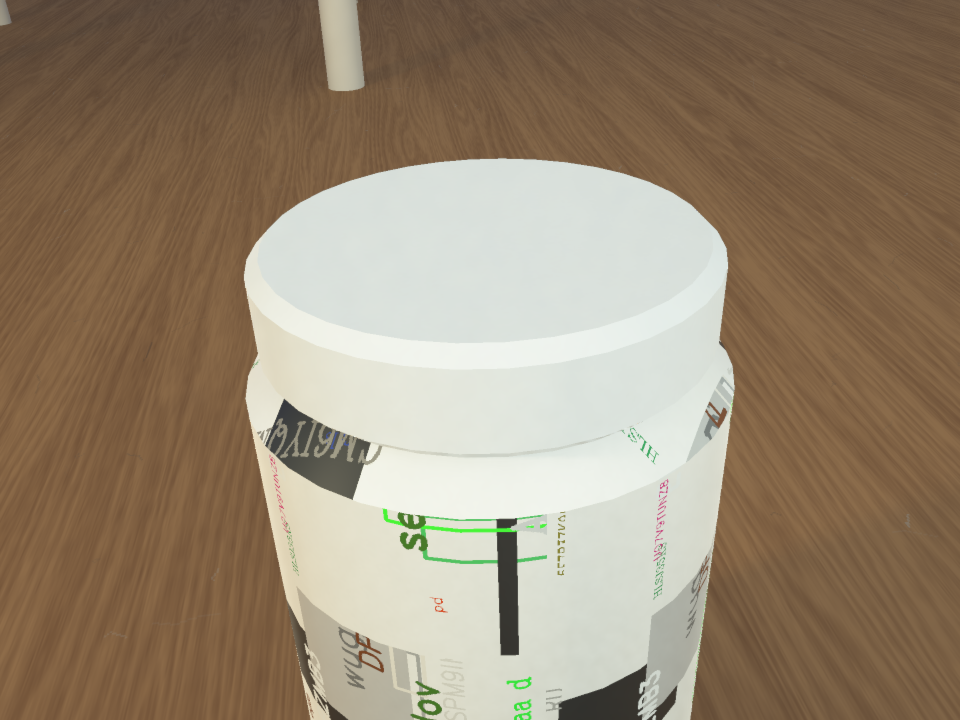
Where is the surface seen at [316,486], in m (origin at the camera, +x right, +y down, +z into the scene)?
(-0.019, 0.015, 0.106)

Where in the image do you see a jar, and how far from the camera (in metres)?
[492, 440], 0.098 metres

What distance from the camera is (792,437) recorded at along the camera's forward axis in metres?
0.290

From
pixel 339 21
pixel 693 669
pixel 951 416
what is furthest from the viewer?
pixel 339 21

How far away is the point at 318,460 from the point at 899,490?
0.709 ft

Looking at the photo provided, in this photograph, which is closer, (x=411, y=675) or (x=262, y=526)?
(x=411, y=675)

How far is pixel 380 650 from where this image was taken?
0.116 meters

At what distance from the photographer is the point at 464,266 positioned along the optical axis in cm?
11.0

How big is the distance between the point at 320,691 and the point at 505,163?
8.6cm

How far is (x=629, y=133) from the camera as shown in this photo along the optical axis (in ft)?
1.875

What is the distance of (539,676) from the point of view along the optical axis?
114mm

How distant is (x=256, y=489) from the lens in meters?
0.277

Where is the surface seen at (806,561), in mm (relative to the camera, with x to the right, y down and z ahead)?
(88, 55, 243)

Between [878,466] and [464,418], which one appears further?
[878,466]

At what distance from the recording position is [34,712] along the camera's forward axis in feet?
0.687

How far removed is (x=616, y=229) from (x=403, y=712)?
7.1 centimetres

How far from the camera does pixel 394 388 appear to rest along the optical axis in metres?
0.096

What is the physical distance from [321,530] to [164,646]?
139mm
